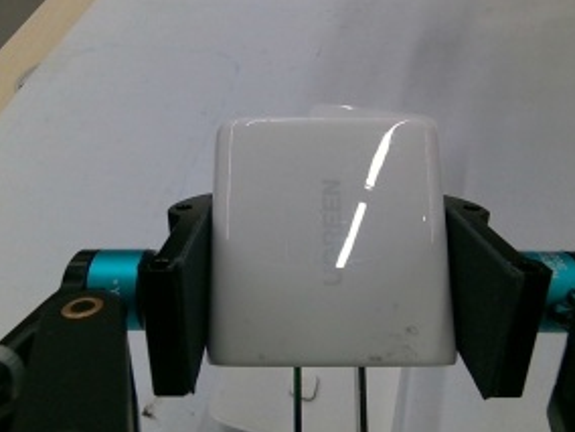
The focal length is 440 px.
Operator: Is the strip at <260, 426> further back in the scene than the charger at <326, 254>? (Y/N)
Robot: Y.
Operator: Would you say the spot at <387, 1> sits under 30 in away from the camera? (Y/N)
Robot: Y.
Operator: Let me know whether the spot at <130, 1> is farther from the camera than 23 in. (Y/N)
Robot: N.
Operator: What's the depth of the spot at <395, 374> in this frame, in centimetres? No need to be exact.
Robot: 21 cm.
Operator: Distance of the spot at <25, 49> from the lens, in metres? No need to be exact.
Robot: 0.47 m.
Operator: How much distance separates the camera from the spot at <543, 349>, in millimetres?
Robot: 233 mm.
